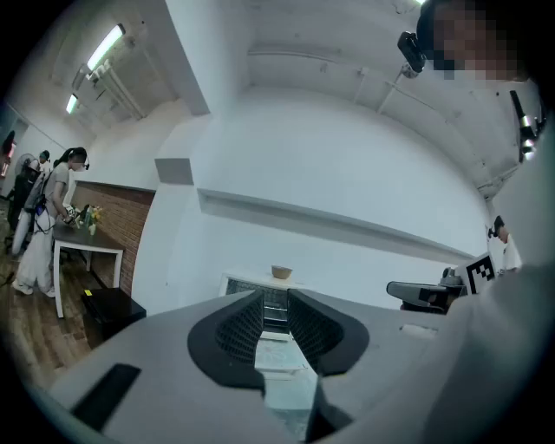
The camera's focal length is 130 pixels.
Which is closest to the camera between the point at [334, 312] and the point at [307, 107]?
the point at [334, 312]
Checking: how far is the point at [399, 213] from my camera right now in cm?
84.5 centimetres
distance camera the point at [373, 276]
(Unit: cm)
86.8 centimetres
